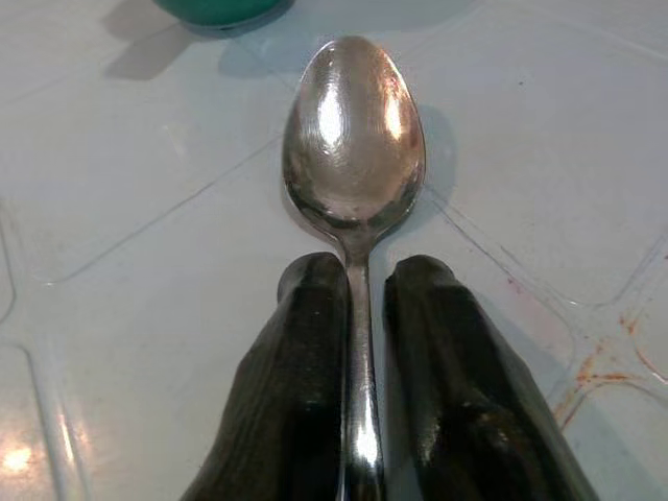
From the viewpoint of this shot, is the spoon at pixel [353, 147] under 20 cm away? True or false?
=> True
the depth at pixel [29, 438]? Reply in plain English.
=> It's roughly 9.6 cm from the lens.
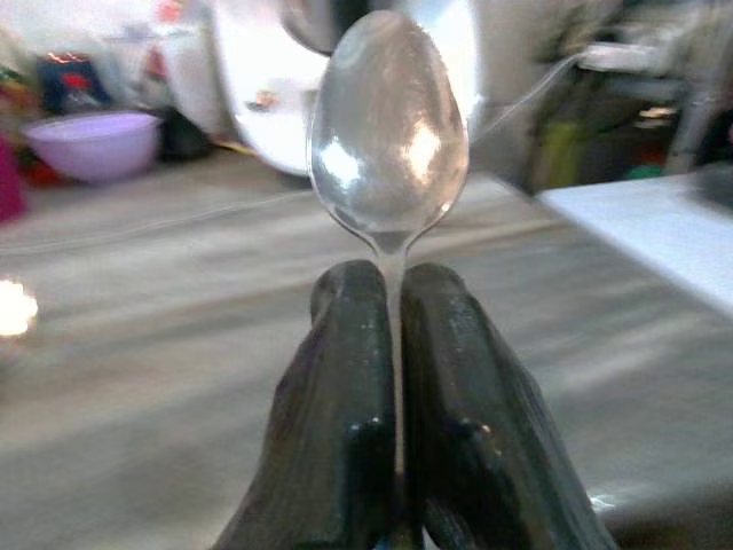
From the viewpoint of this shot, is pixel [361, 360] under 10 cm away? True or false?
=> True
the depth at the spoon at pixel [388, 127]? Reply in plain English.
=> It's roughly 12.0 cm from the lens.
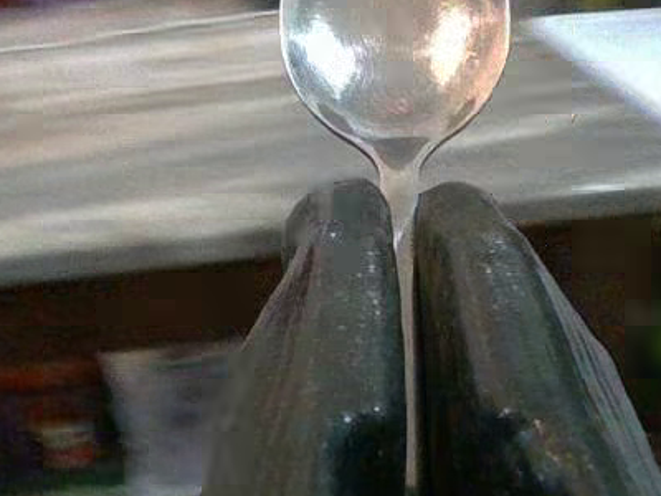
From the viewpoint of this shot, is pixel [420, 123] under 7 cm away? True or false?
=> False
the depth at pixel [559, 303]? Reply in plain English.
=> It's roughly 6.8 cm from the lens.
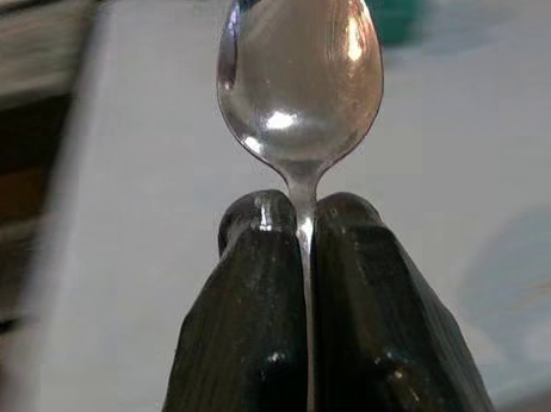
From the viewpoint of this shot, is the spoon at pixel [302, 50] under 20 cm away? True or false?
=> True
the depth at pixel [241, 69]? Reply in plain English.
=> It's roughly 11.9 cm from the lens.
